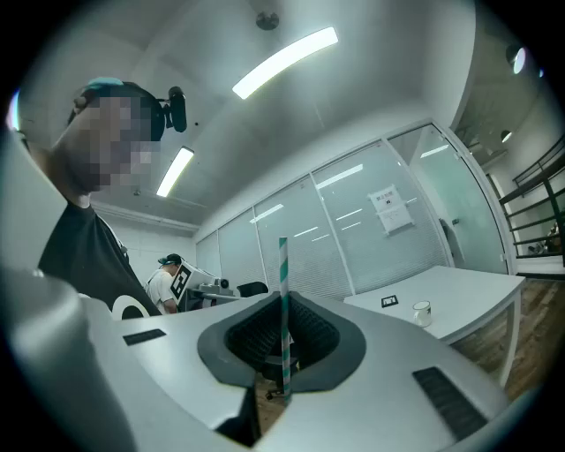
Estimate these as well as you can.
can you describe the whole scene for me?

it's a fisheye view of a bright indoor room with white tables, long ceiling lights and a frosted glass partition. a person with a blurred face and something strapped to their head is close by on the left, and another person in a cap is further back. a gripper takes up the bottom of the view, with a striped object upright in the middle.

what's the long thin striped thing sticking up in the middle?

a straw

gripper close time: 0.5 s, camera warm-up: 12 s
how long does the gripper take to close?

0.5 s

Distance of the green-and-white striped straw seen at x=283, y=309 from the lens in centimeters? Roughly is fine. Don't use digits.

nine centimetres

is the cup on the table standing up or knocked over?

standing upright

